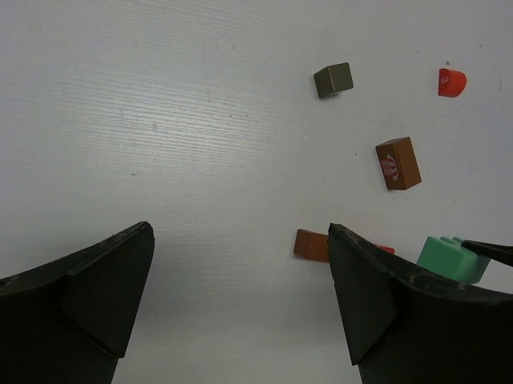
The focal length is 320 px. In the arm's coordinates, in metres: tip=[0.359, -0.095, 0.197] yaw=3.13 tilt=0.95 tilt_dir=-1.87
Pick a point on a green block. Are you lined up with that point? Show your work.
Green block: pixel (454, 259)
Where the gripper would land if lowered vertically: (180, 212)
Gap right in the image ~ 0.174 m
Gap up in the image ~ -0.030 m
Image right, in the arm's axes = (cos(yaw), sin(yaw)) = (cos(3.13), sin(3.13)) = (-1.000, 0.012)
Image up, in the arm's axes = (-sin(yaw), cos(yaw)) = (-0.012, -1.000)
Move = gap right * image right + gap up * image up = 0.174 * (-1.000, 0.012) + (-0.030) * (-0.012, -1.000) = (-0.174, 0.032) m
New position = tip + move = (0.359, -0.095) + (-0.174, 0.032) = (0.185, -0.063) m
Distance to move = sqrt((-0.174)**2 + 0.032**2) = 0.177 m
Lined up (within 0.02 m)? 0.177 >= 0.02, so no
